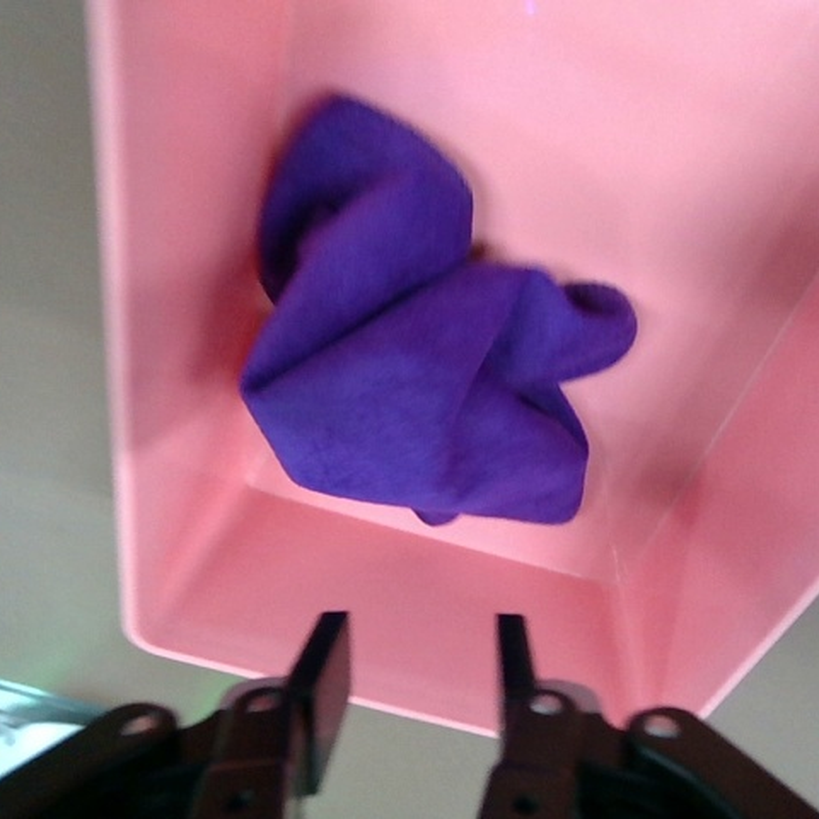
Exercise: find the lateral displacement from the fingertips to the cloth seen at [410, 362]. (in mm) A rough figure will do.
left by 10
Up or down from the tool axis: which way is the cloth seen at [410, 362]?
up
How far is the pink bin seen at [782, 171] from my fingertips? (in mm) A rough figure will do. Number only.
209
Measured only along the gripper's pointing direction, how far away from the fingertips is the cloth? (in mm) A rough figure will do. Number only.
82
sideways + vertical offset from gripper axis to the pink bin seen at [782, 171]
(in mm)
right by 127, up by 138
